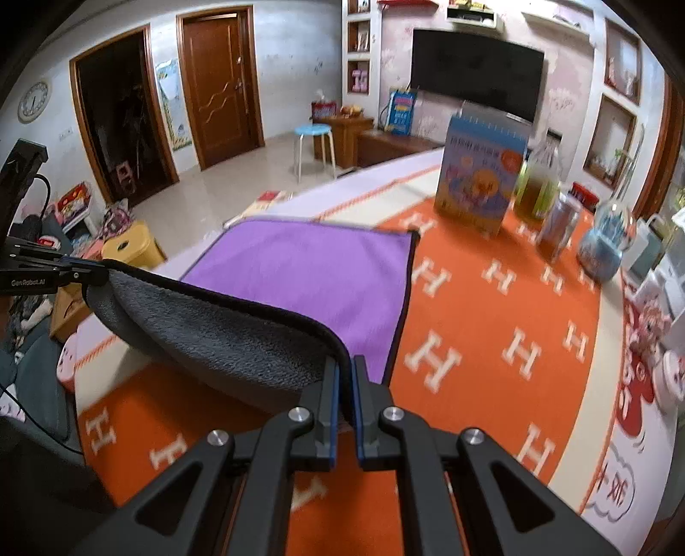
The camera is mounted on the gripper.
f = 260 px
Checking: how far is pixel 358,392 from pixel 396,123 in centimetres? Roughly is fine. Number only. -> 255
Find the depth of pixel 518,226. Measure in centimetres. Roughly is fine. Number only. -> 41
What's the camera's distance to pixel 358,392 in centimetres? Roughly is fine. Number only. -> 9
